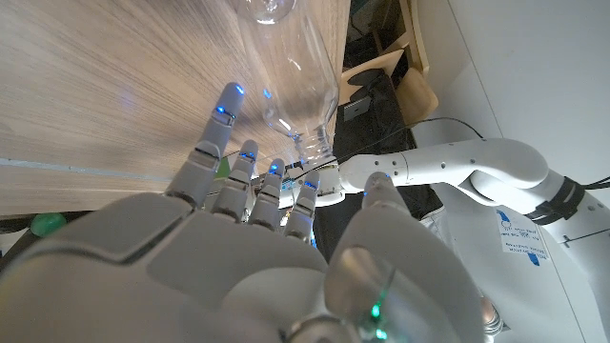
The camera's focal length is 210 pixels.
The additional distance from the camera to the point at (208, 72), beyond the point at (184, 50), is 39 mm.
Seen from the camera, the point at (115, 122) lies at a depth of 270 mm.
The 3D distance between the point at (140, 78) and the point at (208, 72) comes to 66 mm.
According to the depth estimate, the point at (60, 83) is 193 mm from the camera.
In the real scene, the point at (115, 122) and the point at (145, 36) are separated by 149 mm, point to point.
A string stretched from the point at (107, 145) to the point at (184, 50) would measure 217 mm.
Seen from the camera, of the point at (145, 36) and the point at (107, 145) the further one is the point at (107, 145).
